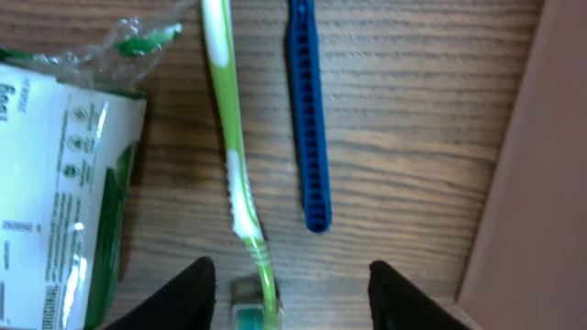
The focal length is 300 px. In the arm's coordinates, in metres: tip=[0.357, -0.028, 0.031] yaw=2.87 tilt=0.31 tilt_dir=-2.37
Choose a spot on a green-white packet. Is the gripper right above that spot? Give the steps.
Green-white packet: at (71, 104)
Spot straight below the gripper: (277, 223)
Offset right in the picture ≈ -0.064 m
Offset up in the picture ≈ 0.053 m
Picture right, in the arm's axes = (cos(yaw), sin(yaw)) = (cos(2.87), sin(2.87)) = (-0.963, 0.268)
Picture up, in the arm's axes = (-sin(yaw), cos(yaw)) = (-0.268, -0.963)
Move = offset right · picture right + offset up · picture up = -0.064 · (-0.963, 0.268) + 0.053 · (-0.268, -0.963) = (0.047, -0.068) m
Target = tip + move = (0.357, -0.028) + (0.047, -0.068) = (0.404, -0.096) m
Distance to move = √(0.047² + (-0.068)²) = 0.083 m
Lined up (within 0.02 m)? 0.083 ≥ 0.02, so no
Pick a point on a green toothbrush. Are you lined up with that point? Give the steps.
Green toothbrush: at (216, 36)
Spot straight below the gripper: (277, 223)
Offset right in the picture ≈ -0.024 m
Offset up in the picture ≈ 0.077 m
Picture right, in the arm's axes = (cos(yaw), sin(yaw)) = (cos(2.87), sin(2.87)) = (-0.963, 0.268)
Picture up, in the arm's axes = (-sin(yaw), cos(yaw)) = (-0.268, -0.963)
Move = offset right · picture right + offset up · picture up = -0.024 · (-0.963, 0.268) + 0.077 · (-0.268, -0.963) = (0.002, -0.081) m
Target = tip + move = (0.357, -0.028) + (0.002, -0.081) = (0.359, -0.109) m
Distance to move = √(0.002² + (-0.081)²) = 0.081 m
Lined up (within 0.02 m)? 0.081 ≥ 0.02, so no
